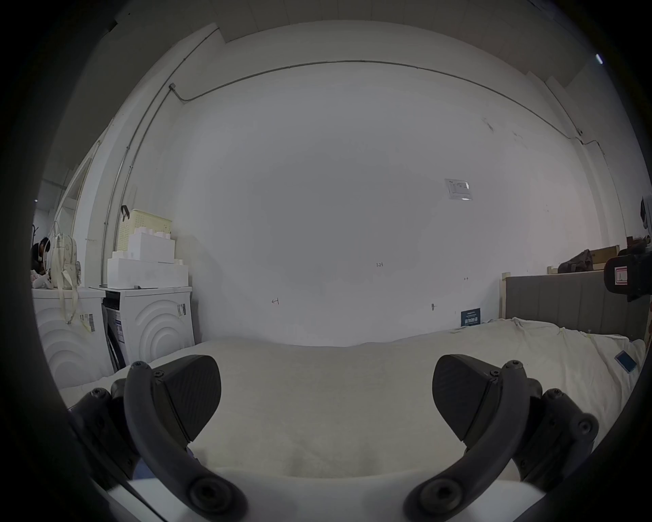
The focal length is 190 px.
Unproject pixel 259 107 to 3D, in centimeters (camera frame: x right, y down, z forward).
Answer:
(-61.2, -140.7, 132.1)

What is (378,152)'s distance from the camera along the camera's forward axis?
3.920ft

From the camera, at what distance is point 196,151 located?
133.7cm

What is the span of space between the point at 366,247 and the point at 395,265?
7.98 inches

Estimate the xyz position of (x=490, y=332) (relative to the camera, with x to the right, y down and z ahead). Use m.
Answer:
(0.915, 0.397, 0.769)

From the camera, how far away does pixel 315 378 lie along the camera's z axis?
25.41 inches

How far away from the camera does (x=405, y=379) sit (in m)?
0.57

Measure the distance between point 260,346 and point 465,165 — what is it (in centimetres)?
194.0

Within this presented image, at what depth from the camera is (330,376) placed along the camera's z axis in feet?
2.19

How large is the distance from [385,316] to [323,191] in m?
0.88

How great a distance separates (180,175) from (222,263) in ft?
3.37

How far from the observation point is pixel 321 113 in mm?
1260

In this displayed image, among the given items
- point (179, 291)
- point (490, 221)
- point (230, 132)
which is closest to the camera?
point (179, 291)

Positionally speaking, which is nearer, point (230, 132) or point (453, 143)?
point (453, 143)

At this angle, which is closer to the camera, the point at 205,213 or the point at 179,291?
the point at 179,291

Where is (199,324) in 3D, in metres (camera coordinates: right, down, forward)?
(-0.947, 0.470, 1.189)

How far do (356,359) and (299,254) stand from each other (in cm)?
68.4

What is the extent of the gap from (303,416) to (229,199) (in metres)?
1.37

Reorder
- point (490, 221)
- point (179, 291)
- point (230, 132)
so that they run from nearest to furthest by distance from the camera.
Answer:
point (179, 291)
point (490, 221)
point (230, 132)

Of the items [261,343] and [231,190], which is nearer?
[261,343]

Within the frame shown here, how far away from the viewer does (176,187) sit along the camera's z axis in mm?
1322

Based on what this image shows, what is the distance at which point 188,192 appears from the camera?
1299mm

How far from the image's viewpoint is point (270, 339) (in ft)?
3.73
